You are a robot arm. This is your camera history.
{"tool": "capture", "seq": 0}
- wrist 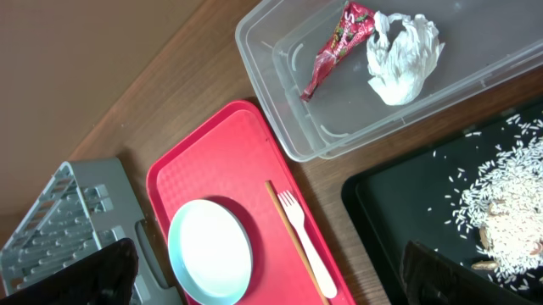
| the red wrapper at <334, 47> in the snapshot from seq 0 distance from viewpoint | 355mm |
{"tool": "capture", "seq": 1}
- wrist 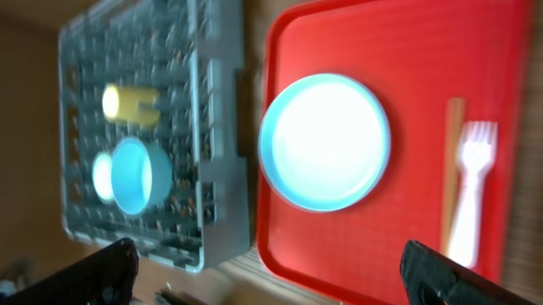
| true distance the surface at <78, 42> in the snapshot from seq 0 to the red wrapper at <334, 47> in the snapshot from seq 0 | 411mm |
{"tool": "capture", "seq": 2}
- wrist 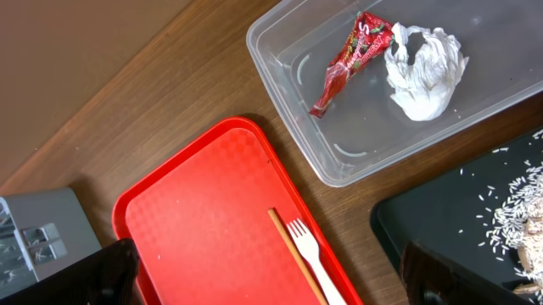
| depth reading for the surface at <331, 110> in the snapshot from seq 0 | 376mm |
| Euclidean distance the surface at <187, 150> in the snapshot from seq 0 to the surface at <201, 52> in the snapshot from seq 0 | 179mm |
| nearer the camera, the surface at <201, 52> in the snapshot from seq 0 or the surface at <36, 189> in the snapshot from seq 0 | the surface at <201, 52> in the snapshot from seq 0 |
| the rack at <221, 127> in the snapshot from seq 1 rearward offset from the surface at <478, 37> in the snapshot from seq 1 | 140mm |
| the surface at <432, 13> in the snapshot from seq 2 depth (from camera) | 315mm |
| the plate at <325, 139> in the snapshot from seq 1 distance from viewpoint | 393mm |
